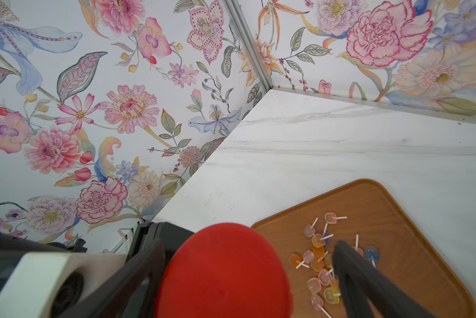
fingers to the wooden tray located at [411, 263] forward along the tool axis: 4.5 inches
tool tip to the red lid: 0.7 inches
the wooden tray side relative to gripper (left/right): right
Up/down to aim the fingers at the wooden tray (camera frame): down
